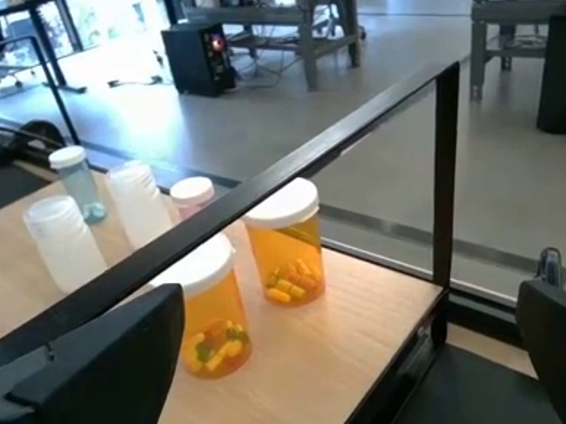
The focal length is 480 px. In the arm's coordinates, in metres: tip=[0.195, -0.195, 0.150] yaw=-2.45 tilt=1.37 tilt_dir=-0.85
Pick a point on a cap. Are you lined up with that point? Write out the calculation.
Cap: pixel (292, 206)
Spot straight below the gripper: below the picture
Gap right in the picture ≈ -0.030 m
Gap up in the picture ≈ 0.144 m
Picture right, in the arm's axes = (cos(yaw), sin(yaw)) = (cos(-2.45), sin(-2.45)) = (-0.770, -0.638)
Picture up, in the arm's axes = (-sin(yaw), cos(yaw)) = (0.638, -0.770)
Move = gap right * picture right + gap up * picture up = -0.030 * (-0.770, -0.638) + 0.144 * (0.638, -0.770) = (0.115, -0.092) m
New position = tip + move = (0.195, -0.195) + (0.115, -0.092) = (0.310, -0.287) m
Distance to move = sqrt(0.115^2 + (-0.092)^2) = 0.147 m
Lined up (within 0.02 m)? 0.147 >= 0.02, so no
